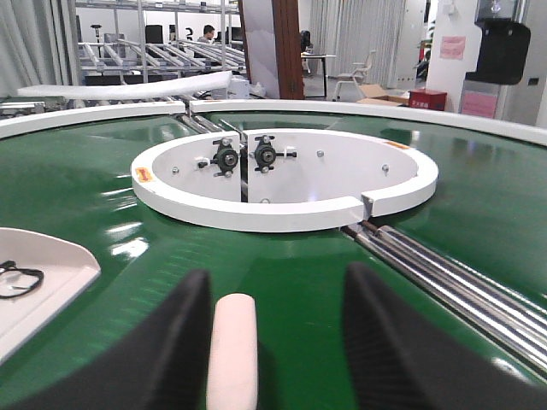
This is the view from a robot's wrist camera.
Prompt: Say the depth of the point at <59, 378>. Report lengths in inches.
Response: It's roughly 15 inches from the lens.

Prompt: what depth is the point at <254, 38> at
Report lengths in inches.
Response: Close to 88 inches.

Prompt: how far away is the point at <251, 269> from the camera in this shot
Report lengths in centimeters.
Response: 56 centimeters, roughly.

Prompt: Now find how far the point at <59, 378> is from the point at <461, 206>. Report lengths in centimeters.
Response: About 69 centimeters.

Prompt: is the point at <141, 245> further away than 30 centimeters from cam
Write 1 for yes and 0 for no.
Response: 1

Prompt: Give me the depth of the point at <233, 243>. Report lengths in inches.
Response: Estimated at 25 inches.

